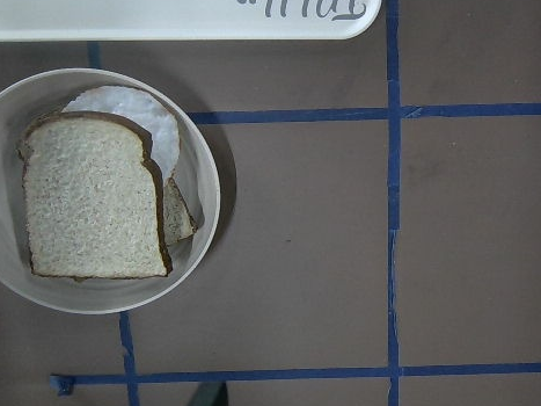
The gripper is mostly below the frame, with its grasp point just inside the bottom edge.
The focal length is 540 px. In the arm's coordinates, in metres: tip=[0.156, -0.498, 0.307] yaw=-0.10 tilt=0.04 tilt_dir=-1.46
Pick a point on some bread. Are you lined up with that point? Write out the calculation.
Bread: at (93, 185)
Spot straight below the gripper: (360, 208)
Offset right in the picture ~ -0.208 m
Offset up in the picture ~ 0.031 m
Picture right, in the arm's axes = (cos(yaw), sin(yaw)) = (cos(-0.10), sin(-0.10)) = (0.995, -0.100)
Picture up, in the arm's axes = (-sin(yaw), cos(yaw)) = (0.100, 0.995)
Move = offset right * picture right + offset up * picture up = -0.208 * (0.995, -0.100) + 0.031 * (0.100, 0.995) = (-0.204, 0.052) m
Target = tip + move = (0.156, -0.498) + (-0.204, 0.052) = (-0.048, -0.446) m
Length of the move = sqrt((-0.204)**2 + 0.052**2) = 0.211 m
Lined up (within 0.02 m)? 0.211 >= 0.02, so no
